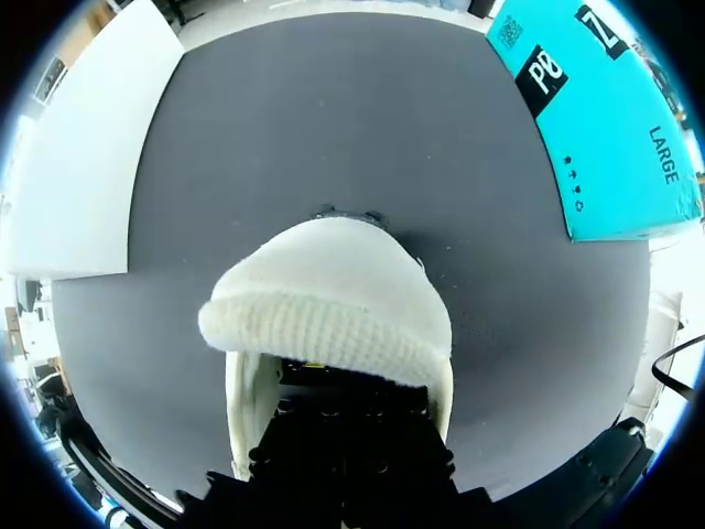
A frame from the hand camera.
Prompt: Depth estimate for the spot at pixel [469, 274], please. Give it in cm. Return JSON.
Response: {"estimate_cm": 14.5}

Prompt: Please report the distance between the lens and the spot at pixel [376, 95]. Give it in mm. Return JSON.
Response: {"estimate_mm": 152}

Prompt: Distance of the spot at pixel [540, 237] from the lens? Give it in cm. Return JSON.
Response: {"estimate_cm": 14.7}

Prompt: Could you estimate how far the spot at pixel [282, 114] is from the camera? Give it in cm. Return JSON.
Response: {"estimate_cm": 15.0}

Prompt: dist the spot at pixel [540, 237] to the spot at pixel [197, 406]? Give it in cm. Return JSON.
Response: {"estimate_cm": 32.0}

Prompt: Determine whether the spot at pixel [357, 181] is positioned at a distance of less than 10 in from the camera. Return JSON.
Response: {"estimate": true}

